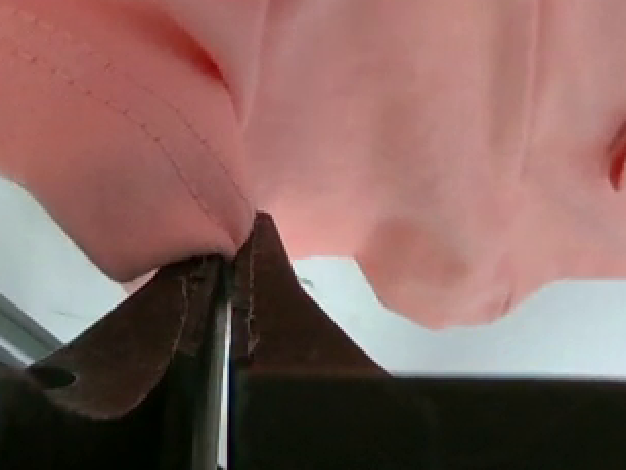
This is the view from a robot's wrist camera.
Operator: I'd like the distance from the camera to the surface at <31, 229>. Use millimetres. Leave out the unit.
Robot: 213
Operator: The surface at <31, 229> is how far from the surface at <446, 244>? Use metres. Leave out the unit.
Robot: 0.110
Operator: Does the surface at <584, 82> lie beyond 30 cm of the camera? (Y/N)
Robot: N
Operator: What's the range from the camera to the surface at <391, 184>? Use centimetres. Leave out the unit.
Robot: 19.7
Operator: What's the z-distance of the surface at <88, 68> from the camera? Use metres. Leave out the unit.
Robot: 0.126
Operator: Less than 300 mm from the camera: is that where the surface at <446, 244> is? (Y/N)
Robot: Y
